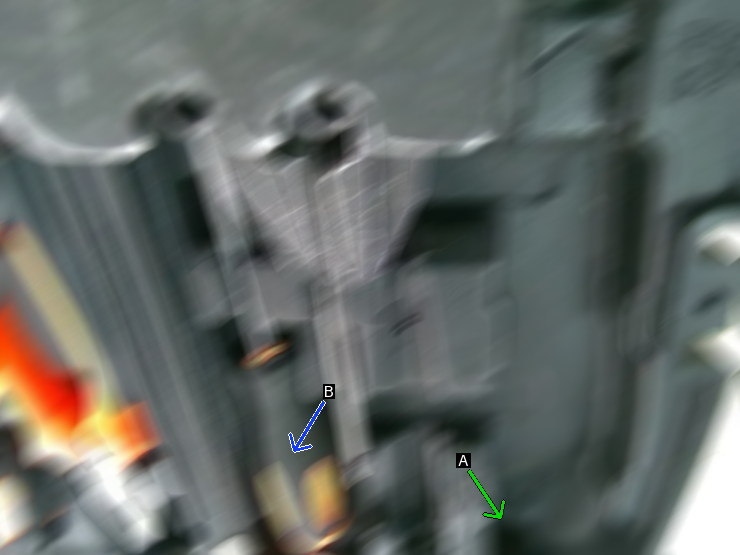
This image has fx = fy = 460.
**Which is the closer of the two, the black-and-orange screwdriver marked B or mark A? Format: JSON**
{"estimate": "black-and-orange screwdriver marked B"}

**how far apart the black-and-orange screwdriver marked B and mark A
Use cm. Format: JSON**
{"estimate_cm": 8.3}

